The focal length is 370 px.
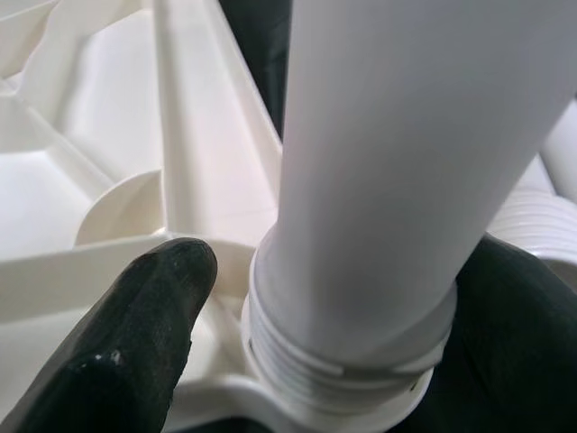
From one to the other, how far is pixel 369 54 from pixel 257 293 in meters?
0.05

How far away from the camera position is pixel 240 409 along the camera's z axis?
0.09 metres

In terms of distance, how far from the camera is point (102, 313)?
0.205 feet

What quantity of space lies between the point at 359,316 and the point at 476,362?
0.105 feet

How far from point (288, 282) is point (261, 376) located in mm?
29

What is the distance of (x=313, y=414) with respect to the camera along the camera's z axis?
77 millimetres

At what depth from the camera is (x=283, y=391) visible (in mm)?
77

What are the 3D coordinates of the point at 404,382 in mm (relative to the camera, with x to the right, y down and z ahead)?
(23, 33, 71)

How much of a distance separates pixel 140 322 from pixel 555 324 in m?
0.07

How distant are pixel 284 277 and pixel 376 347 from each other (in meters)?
0.02

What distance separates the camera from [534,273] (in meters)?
0.07

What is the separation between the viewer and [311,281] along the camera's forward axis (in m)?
0.06

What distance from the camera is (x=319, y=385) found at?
2.84 inches

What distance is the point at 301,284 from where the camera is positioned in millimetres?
63

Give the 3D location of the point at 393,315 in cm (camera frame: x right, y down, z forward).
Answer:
(1.8, 1.8, 6.3)

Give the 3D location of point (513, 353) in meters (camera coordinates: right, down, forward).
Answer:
(0.040, 0.025, 0.065)

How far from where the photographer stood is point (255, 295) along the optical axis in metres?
0.08
